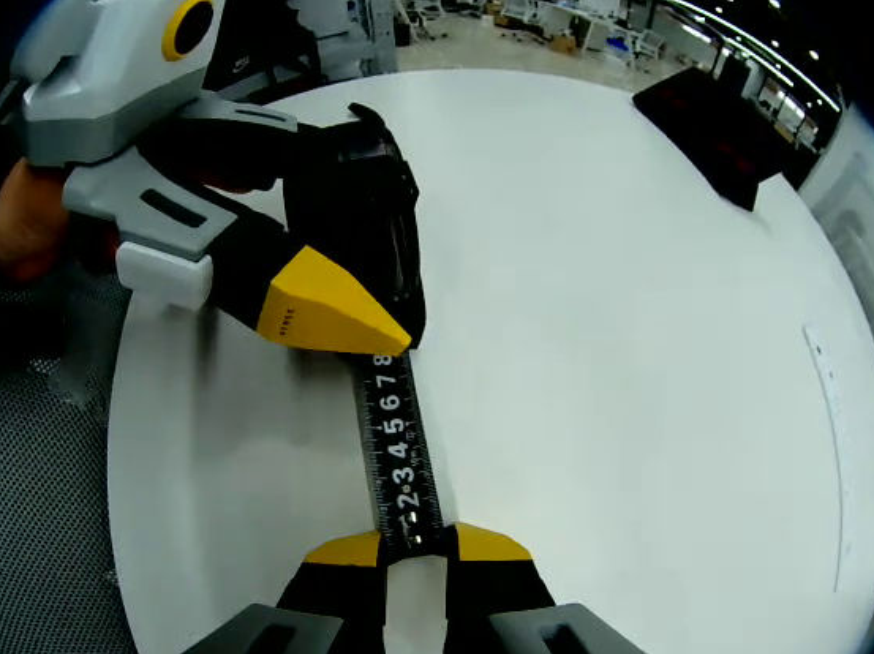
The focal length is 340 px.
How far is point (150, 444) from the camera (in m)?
0.143
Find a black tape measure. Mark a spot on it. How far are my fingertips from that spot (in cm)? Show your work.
Where the fingertips would meet: pixel (426, 515), depth ≈ 12.5 cm
Black tape measure: pixel (402, 482), depth ≈ 11.1 cm
Ahead = object depth - fingertip depth = 11.1 - 12.5 = -1.4 cm
Right of the fingertips ≈ -0.9 cm
Down from the fingertips ≈ -2.0 cm
Total distance = √(ahead² + right² + down²) = √((-1.4)² + (-0.9)² + (-2.0)²) = 2.6 cm
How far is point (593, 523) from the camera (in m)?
0.120
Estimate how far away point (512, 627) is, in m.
0.049
